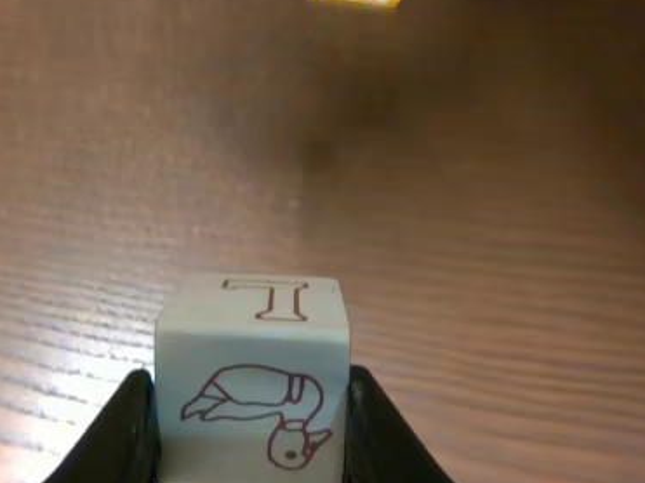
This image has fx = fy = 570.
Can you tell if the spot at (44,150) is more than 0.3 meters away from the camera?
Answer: No
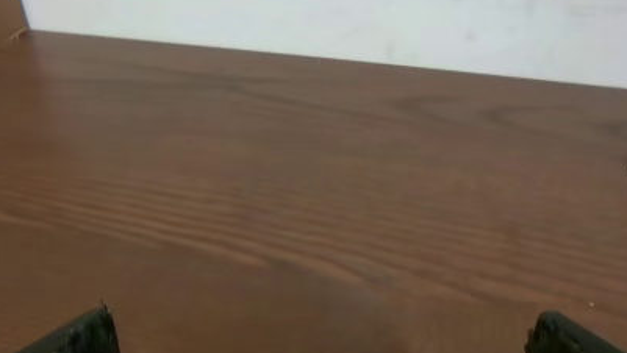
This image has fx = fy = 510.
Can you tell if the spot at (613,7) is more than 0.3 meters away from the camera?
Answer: Yes
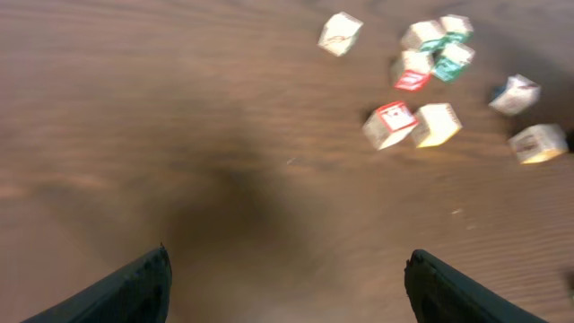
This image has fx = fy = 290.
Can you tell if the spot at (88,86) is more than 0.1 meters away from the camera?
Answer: Yes
